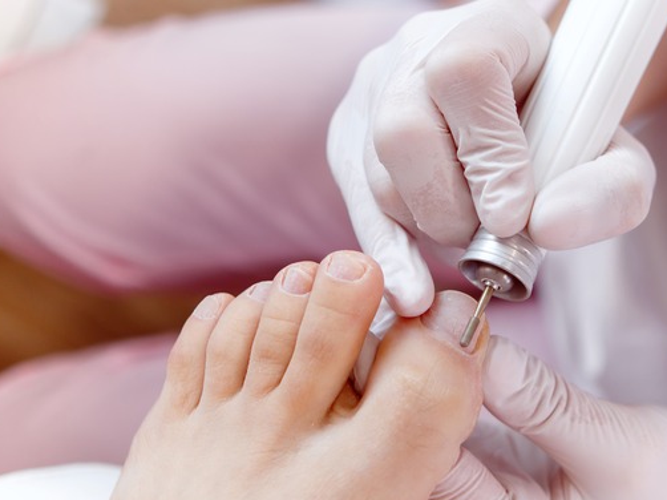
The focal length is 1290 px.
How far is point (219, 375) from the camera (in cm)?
38.6
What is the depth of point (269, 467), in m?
0.372
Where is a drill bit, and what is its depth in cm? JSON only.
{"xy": [477, 314], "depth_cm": 35.9}
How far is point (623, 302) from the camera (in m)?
0.489
